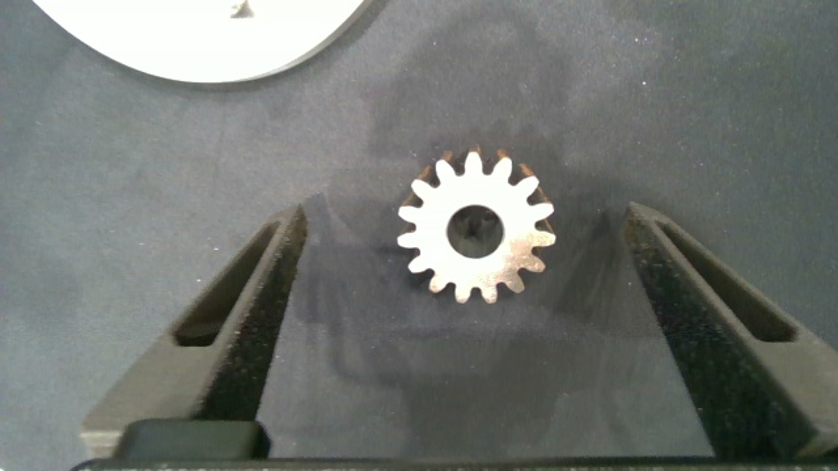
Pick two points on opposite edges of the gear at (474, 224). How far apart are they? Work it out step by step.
Physical size ≈ 3.9 cm
Edges: (423, 173), (518, 269)
Apparent size = √((518 - 423)² + (269 - 173)²) = 135 px
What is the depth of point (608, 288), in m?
0.139
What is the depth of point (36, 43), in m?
0.141
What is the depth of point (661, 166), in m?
0.126
